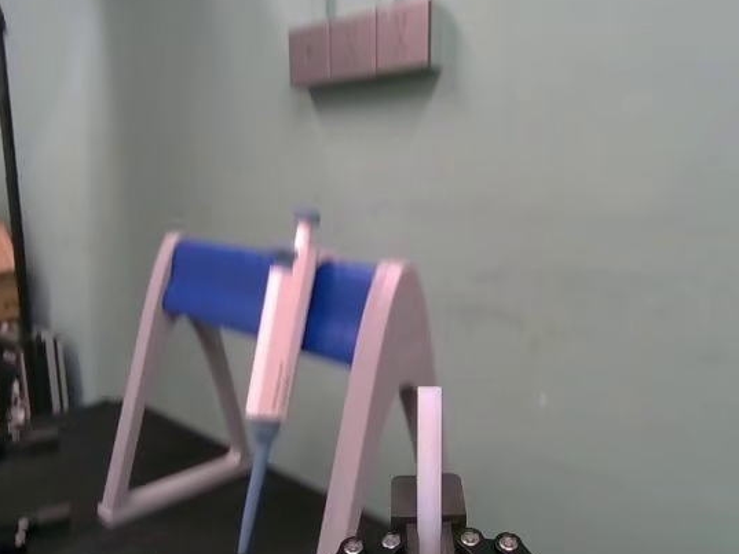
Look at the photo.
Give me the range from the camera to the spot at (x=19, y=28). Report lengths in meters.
1.544 m
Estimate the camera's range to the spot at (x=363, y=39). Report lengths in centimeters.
77.2 cm
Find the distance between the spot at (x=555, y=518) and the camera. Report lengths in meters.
0.706 m
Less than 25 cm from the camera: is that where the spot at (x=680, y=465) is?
no
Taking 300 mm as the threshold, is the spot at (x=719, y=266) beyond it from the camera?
yes
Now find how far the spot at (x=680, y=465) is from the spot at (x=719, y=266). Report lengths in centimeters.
23.5 cm
